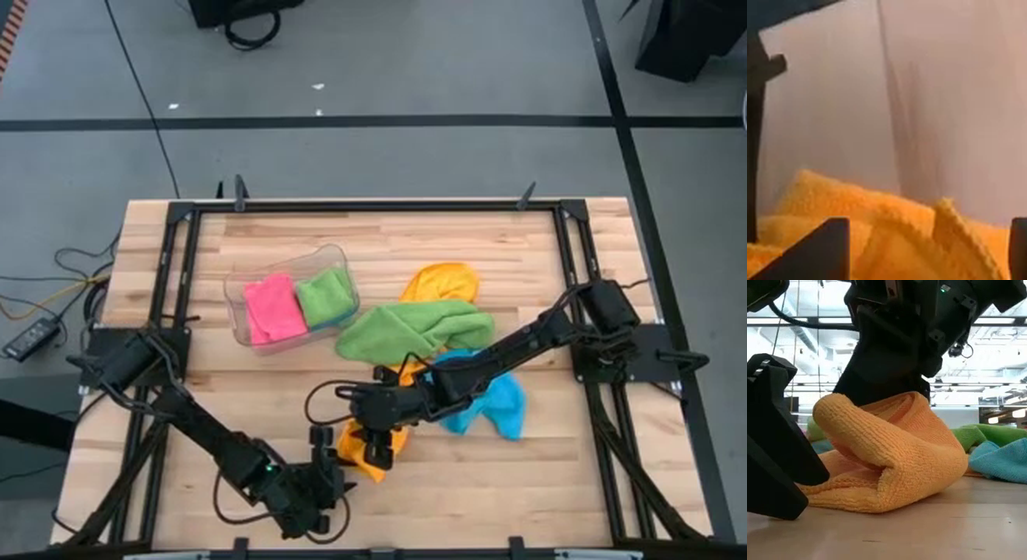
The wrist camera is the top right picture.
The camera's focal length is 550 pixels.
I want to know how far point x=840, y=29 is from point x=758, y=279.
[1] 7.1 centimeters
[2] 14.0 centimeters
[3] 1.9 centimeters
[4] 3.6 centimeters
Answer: [2]
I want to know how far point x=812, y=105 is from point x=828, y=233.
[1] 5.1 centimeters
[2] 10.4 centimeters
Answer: [2]
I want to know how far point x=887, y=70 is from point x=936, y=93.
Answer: 2.0 centimeters.
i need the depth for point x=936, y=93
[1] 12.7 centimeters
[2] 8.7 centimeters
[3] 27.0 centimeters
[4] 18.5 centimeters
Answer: [4]
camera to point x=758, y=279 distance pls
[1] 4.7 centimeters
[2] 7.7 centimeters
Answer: [2]
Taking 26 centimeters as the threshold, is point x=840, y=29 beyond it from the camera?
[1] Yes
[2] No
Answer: [2]
